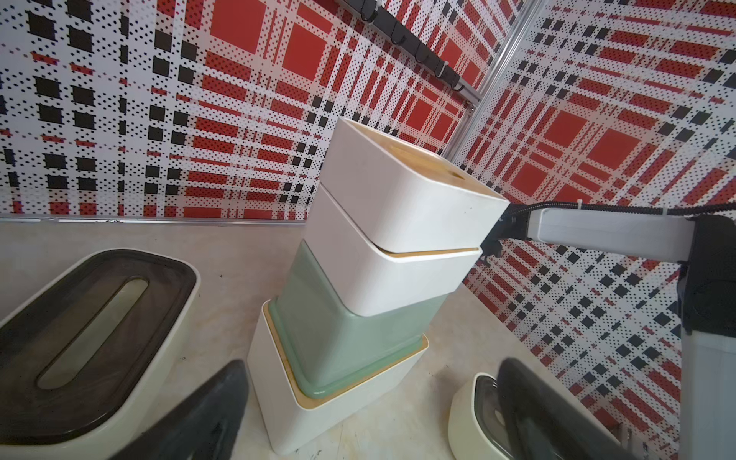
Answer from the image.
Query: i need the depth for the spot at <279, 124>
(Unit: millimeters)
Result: approx. 538 millimeters
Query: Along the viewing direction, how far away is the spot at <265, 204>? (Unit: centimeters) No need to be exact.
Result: approx. 64 centimeters
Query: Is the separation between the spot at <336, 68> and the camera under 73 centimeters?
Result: yep
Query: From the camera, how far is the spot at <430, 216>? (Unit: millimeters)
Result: approx. 194 millimeters
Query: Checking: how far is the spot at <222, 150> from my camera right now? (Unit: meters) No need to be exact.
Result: approx. 0.51 meters
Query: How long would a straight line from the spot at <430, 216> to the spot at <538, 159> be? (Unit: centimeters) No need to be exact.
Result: approx. 68 centimeters
